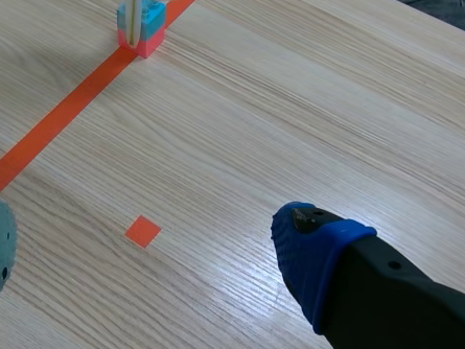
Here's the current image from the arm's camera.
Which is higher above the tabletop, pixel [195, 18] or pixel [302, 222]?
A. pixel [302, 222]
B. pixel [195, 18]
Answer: A
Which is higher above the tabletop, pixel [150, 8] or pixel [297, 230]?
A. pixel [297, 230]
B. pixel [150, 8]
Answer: A
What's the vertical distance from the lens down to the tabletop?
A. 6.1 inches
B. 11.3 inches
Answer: B
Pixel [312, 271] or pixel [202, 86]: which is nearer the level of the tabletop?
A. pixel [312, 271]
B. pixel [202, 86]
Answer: B
